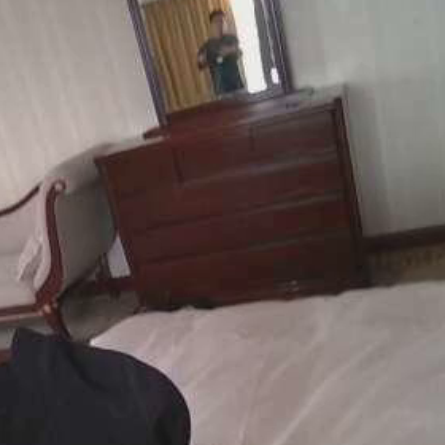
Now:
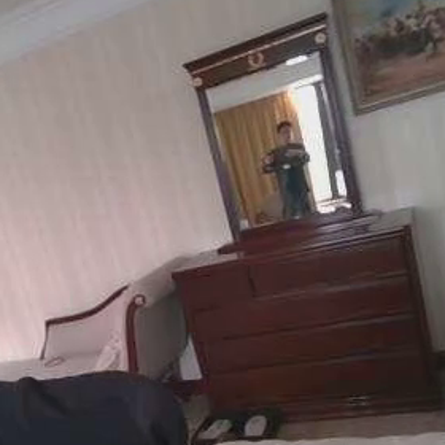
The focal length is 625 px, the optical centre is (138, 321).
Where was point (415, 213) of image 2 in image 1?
[346, 88]
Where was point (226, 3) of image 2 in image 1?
out of view
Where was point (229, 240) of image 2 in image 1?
[155, 123]
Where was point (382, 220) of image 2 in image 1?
[313, 96]
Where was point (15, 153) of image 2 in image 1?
out of view
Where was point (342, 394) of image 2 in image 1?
[272, 281]
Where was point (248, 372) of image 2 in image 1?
[177, 262]
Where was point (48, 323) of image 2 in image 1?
out of view
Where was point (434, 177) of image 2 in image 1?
[367, 49]
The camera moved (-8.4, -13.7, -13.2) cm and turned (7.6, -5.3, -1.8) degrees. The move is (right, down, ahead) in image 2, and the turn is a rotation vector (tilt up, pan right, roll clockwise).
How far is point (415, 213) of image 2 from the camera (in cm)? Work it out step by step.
Match in image 1: (346, 88)
Lens distortion: small
Without the rotation = (346, 88) rotated by (-7.6, 5.3, 1.8) degrees = (409, 179)
Parallax in y = 179 - 213 = -34 px
Pixels from centre = 179 - 321 = -142 px
Depth = (focal length * move down - pixels from centre * move ahead) / parallax = (625 * (-13.7) - (-142) * (-13.2)) / (-34) = (-8562.5 - 1874.4) / (-34) = -10436.9 / (-34) = 307.0 cm
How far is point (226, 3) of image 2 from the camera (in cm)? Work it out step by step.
Match in image 1: out of view, so can't triangulate
Depth ≈ 311.4 cm
